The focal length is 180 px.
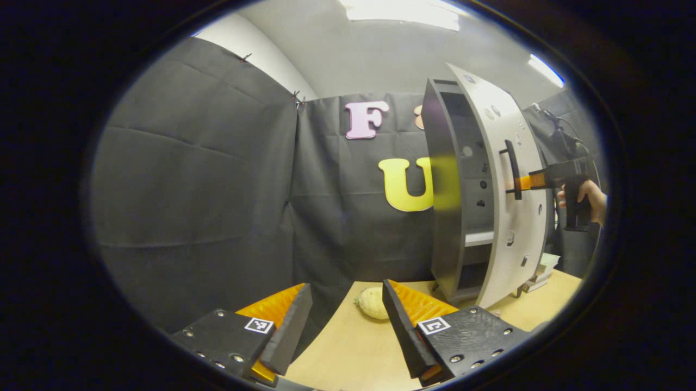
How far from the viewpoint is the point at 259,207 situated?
75.8cm

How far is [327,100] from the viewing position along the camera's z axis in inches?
43.52

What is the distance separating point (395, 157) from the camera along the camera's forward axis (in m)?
0.922

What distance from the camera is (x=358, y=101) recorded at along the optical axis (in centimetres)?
106.2

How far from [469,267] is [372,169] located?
2.493 ft

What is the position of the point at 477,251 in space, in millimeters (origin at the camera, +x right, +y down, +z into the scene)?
(606, 285, 605)

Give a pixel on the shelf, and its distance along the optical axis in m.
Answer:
(478,239), 0.407 m

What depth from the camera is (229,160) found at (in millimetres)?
594

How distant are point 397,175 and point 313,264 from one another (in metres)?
0.737

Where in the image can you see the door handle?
[511, 169]

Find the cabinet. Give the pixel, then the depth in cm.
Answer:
(445, 190), 55.6 cm

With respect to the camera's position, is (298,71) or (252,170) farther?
(298,71)

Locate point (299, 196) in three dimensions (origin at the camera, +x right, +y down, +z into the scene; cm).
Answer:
(-27.2, -0.6, 96.6)

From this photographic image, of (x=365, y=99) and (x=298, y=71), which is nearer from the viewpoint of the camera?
(x=365, y=99)

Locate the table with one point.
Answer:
[348,347]

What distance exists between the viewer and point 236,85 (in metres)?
0.550

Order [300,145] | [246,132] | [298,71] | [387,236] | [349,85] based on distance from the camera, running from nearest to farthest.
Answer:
[246,132] < [387,236] < [300,145] < [298,71] < [349,85]

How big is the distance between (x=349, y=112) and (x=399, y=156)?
1.627 feet

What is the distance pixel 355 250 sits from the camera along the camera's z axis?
2.941 feet

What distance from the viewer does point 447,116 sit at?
1.418 feet

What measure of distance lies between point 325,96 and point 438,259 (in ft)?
10.201
